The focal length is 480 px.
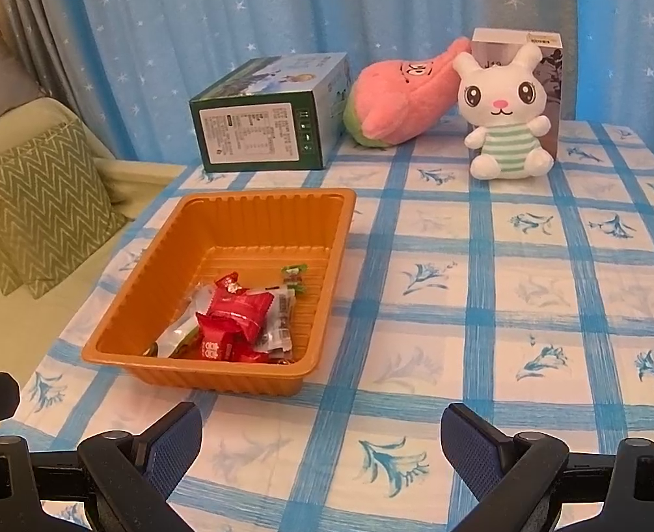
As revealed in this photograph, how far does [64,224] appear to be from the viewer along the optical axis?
1.20m

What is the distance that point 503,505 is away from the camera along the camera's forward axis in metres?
0.07

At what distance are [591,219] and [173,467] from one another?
58.9 cm

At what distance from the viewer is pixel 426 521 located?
0.30 m

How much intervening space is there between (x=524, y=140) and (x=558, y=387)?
1.185 feet

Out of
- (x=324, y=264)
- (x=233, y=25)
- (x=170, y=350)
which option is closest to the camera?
(x=170, y=350)

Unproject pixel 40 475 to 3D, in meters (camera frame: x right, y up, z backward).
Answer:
(-0.055, -0.039, -0.076)

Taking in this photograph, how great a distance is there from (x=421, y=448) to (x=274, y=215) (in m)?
0.32

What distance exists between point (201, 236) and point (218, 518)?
0.35m

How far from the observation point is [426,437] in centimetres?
35.8

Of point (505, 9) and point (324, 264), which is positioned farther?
point (505, 9)

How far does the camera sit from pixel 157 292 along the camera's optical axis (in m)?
0.49

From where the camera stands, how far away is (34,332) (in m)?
1.03

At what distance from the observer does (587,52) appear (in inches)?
29.98

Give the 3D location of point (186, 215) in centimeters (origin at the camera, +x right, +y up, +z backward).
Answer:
(-16.8, 6.1, -56.6)

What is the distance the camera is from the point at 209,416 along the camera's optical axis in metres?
0.40

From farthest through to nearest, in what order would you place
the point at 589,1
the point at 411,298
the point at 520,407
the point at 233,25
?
1. the point at 233,25
2. the point at 589,1
3. the point at 411,298
4. the point at 520,407

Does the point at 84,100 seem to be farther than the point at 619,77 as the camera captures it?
Yes

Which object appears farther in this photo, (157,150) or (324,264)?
(157,150)

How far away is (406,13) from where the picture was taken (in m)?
0.88

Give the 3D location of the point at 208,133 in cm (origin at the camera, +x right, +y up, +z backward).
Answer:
(-18.5, 20.9, -73.2)

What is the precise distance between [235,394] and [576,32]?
82.0 cm

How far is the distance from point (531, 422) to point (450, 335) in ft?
0.39
